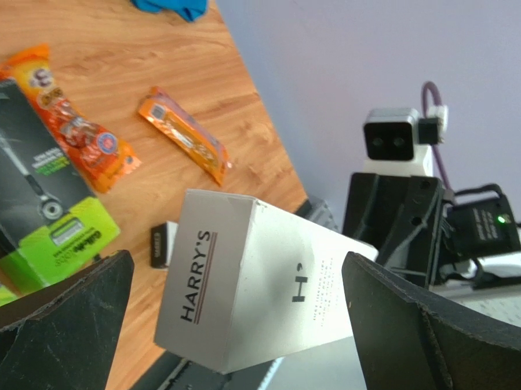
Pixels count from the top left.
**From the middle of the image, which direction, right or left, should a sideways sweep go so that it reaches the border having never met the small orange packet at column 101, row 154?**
Right.

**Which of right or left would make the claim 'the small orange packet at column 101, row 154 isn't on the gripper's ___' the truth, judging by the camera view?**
Right.

